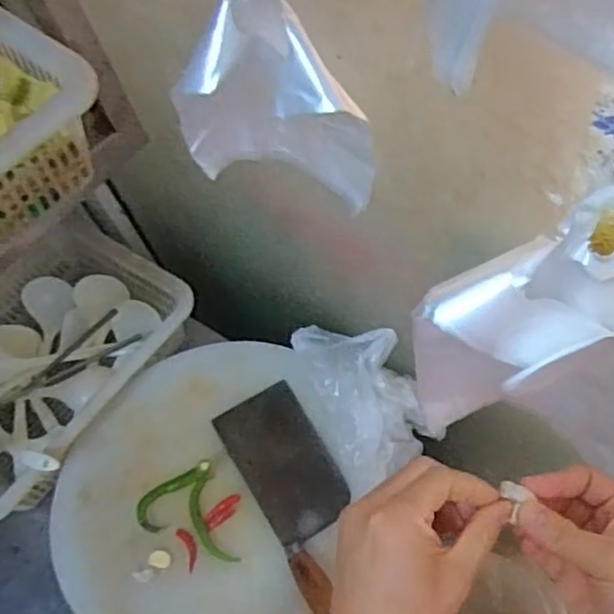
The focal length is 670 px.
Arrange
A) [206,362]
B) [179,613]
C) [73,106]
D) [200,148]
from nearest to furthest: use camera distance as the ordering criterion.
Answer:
[73,106], [200,148], [179,613], [206,362]

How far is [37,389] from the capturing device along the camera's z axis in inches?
36.72

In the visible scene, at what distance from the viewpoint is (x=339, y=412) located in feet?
2.511

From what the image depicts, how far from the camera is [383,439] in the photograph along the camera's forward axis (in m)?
0.752

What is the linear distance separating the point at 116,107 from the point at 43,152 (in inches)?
4.49

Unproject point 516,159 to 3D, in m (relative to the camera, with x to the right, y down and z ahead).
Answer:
(0.138, -0.096, 0.422)

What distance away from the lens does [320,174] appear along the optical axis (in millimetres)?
577

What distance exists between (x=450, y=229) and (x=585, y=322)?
0.132m

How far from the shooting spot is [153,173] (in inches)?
33.61

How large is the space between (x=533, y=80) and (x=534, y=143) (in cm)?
4.8

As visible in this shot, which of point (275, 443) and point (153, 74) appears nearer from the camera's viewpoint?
point (153, 74)

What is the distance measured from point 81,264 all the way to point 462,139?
699 mm

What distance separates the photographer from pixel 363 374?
748 mm

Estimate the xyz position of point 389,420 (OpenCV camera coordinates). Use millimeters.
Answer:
(97, 129, 751)

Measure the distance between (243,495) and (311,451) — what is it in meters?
0.090

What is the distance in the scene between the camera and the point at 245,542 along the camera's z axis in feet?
2.453

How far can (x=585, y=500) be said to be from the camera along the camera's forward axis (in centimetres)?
39.6

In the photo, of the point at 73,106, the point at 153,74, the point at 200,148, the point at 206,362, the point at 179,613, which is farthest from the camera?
the point at 206,362

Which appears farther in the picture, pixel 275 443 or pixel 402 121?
pixel 275 443

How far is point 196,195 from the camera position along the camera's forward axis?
0.841 m

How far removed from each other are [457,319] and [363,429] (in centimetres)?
33.1

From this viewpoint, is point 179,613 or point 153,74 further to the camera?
point 179,613

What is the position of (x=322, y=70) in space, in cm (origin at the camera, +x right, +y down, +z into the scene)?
(1.3, -14.9, 43.5)
